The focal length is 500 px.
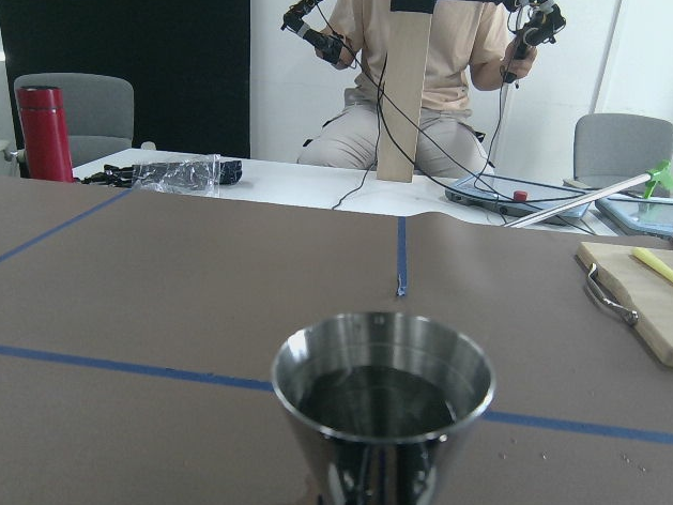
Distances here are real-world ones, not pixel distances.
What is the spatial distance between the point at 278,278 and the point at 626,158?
201.6cm

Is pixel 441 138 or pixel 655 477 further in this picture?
pixel 441 138

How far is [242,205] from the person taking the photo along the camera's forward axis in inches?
29.56

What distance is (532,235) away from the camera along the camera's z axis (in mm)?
701

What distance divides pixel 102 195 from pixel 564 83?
2283 millimetres

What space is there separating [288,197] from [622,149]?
1576 mm

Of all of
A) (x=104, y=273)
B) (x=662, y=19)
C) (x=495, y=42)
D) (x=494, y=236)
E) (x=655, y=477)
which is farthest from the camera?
(x=662, y=19)

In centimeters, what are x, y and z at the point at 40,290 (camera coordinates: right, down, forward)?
(-28.2, 3.6, 47.3)

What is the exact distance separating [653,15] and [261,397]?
2663 millimetres

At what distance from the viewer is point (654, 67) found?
2.312 m

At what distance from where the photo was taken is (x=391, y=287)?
0.523 m

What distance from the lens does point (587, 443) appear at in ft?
1.076

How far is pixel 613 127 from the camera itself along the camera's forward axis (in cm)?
200.5

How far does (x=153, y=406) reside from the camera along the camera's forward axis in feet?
1.104

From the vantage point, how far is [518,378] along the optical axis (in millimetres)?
390

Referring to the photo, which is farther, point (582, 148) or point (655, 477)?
point (582, 148)

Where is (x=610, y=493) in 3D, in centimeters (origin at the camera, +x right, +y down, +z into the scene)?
(16.1, 14.2, 29.0)

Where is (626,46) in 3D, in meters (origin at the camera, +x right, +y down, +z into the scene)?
(1.336, -0.950, 2.286)

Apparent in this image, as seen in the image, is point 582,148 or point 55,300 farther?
point 582,148

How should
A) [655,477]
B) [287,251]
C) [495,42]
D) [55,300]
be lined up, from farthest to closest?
1. [495,42]
2. [287,251]
3. [55,300]
4. [655,477]

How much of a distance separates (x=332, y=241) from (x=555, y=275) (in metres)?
0.269

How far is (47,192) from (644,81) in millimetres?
2567

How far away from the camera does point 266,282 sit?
0.515 metres
